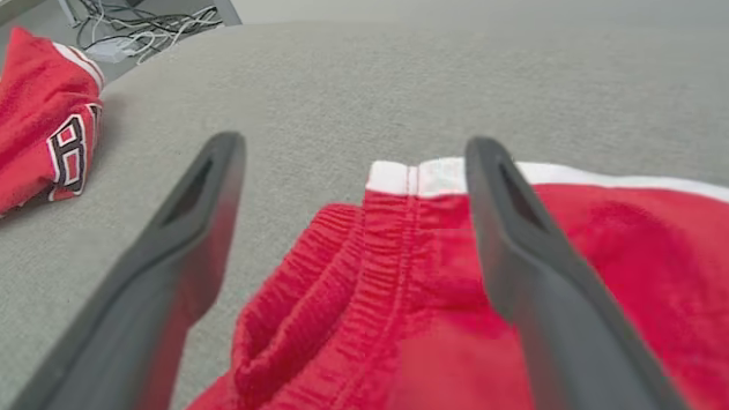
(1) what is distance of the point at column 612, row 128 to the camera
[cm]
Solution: Somewhere near 25.4 cm.
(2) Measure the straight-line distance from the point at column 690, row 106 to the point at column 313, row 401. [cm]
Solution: About 20.8 cm, straight-line.
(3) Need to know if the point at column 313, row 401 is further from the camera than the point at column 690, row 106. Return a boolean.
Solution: False
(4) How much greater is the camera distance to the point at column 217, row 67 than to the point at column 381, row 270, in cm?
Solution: Roughly 28.7 cm farther from the camera.
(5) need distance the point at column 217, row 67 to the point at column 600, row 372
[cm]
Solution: They're about 44.8 cm apart.
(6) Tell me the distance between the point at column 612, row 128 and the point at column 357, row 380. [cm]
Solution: Looks like 16.9 cm.
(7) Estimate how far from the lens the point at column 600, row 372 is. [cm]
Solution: It's 6.8 cm away.
